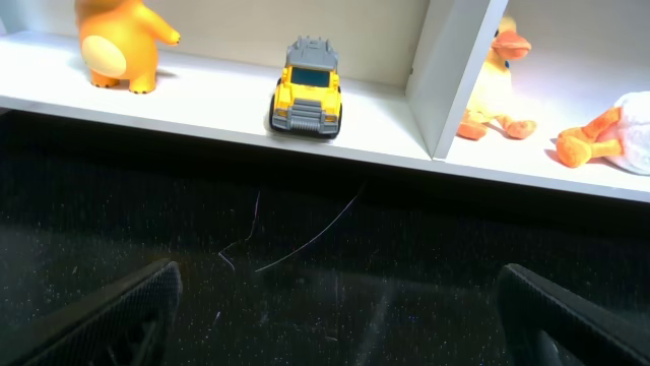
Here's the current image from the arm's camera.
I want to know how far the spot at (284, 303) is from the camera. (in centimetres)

26.2 centimetres

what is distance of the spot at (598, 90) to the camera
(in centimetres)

40.2 centimetres

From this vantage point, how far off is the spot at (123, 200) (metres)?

0.334 metres

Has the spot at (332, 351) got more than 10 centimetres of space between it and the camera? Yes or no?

Yes

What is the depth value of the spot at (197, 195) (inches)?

14.1 inches

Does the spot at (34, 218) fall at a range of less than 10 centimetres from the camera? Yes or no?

No

